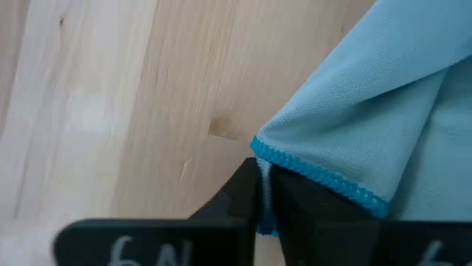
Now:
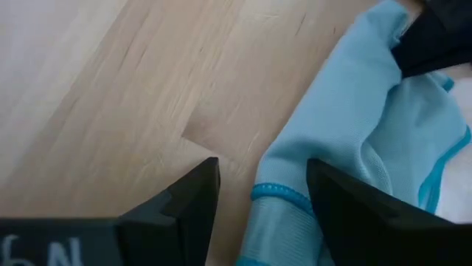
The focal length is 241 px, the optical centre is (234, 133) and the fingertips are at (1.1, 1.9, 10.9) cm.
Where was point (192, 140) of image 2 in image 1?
[217, 135]
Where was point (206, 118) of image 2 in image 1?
[227, 112]
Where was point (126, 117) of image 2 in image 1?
[166, 129]
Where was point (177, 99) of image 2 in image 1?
[200, 103]
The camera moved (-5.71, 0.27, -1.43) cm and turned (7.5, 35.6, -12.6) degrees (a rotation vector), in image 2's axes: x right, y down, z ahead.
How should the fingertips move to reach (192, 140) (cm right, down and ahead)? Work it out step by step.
Same point in image 1: (217, 135)
Lens distortion: small
Without the rotation = (217, 135) rotated by (-7.5, -35.6, 12.6) degrees = (30, 148)
Parallax in x = 30 - 192 = -162 px
Pixels from centre = 30 - 234 = -204 px
Depth = (focal length · move right - pixels from centre · move ahead) / parallax = (241 · (-5.71) - (-204) · (-1.43)) / (-162) = (-1376.11 - 291.72) / (-162) = -1667.83 / (-162) = 10.3 cm
Right of the camera = (x - centre x) · depth / focal length = (192 - 234) · 10.3 / 241 = -1.8 cm
Down from the camera = (y - centre y) · depth / focal length = (140 - 133) · 10.3 / 241 = 0.3 cm
Offset = (right, down, depth) - fingertips = (-1.8, 0.3, 10.3) - (1.1, 1.9, 10.9) = (-2.9, -1.6, -0.6) cm
Between the fingers? maybe
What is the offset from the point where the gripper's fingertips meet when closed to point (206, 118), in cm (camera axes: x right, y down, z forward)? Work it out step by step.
Same point in image 1: (227, 112)
Lens distortion: small
Without the rotation = (227, 112) rotated by (-7.5, -35.6, 12.6) degrees = (55, 122)
Parallax in x = 55 - 206 = -151 px
Pixels from centre = 55 - 234 = -179 px
Depth = (focal length · move right - pixels from centre · move ahead) / parallax = (241 · (-5.71) - (-179) · (-1.43)) / (-151) = (-1376.11 - 255.97) / (-151) = -1632.08 / (-151) = 10.8 cm
Right of the camera = (x - centre x) · depth / focal length = (206 - 234) · 10.8 / 241 = -1.3 cm
Down from the camera = (y - centre y) · depth / focal length = (118 - 133) · 10.8 / 241 = -0.7 cm
Offset = (right, down, depth) - fingertips = (-1.3, -0.7, 10.8) - (1.1, 1.9, 10.9) = (-2.4, -2.6, -0.1) cm
Between the fingers? no
